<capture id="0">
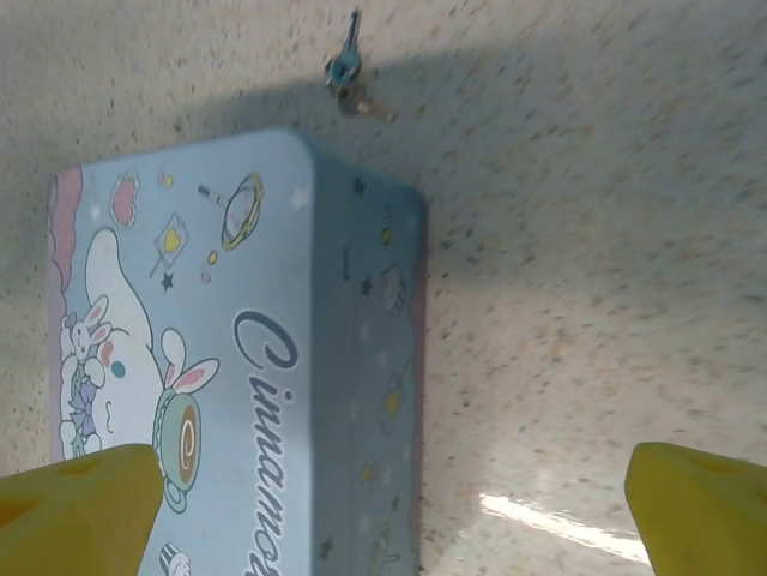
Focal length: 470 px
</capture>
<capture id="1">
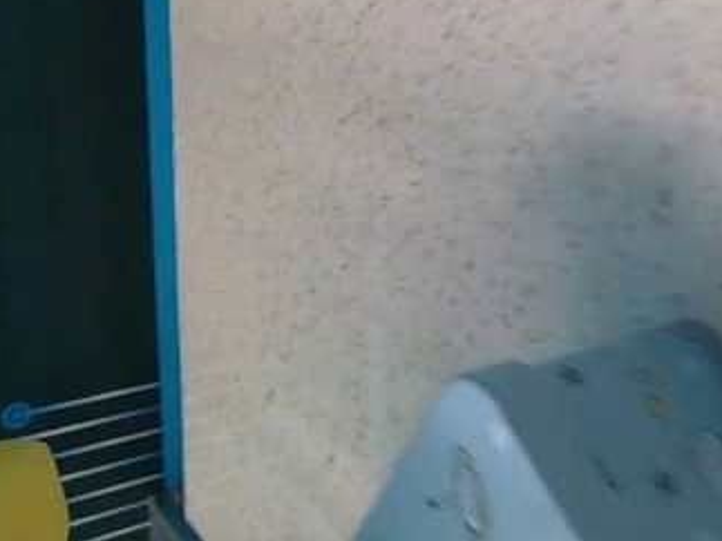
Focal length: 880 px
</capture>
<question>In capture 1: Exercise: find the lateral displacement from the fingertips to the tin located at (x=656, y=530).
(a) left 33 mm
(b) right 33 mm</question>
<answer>(b) right 33 mm</answer>
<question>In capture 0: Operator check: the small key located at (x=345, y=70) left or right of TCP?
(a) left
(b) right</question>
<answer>(a) left</answer>
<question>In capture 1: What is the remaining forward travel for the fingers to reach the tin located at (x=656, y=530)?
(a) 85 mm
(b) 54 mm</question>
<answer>(b) 54 mm</answer>
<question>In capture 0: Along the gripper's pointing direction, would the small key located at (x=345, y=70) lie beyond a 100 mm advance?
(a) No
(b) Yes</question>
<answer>(b) Yes</answer>
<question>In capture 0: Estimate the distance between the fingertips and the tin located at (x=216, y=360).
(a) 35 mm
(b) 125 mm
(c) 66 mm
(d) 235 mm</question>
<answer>(c) 66 mm</answer>
